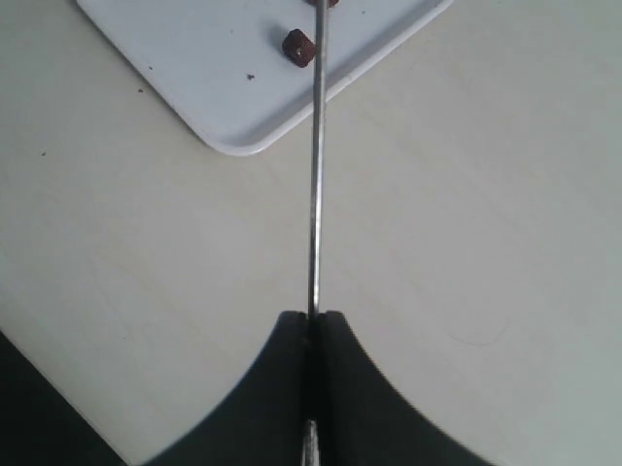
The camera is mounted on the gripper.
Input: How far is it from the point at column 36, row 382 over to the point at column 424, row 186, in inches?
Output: 11.2
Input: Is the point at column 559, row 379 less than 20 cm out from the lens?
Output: no
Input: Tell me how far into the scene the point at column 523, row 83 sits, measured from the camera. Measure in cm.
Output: 40.0
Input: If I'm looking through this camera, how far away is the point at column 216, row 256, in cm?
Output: 32.0
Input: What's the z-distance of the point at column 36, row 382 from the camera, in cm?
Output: 28.5
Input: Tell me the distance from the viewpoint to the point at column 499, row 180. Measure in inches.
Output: 14.6
